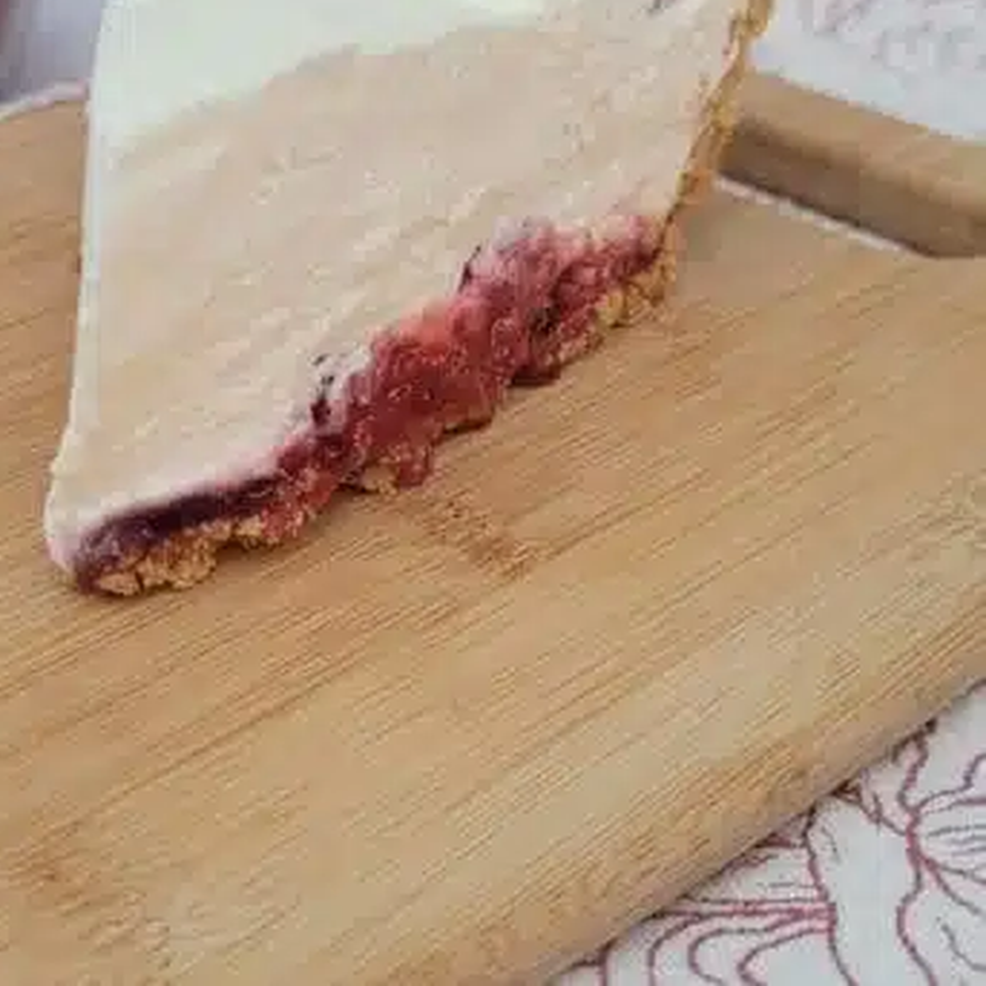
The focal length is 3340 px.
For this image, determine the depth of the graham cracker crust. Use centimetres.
41 cm.
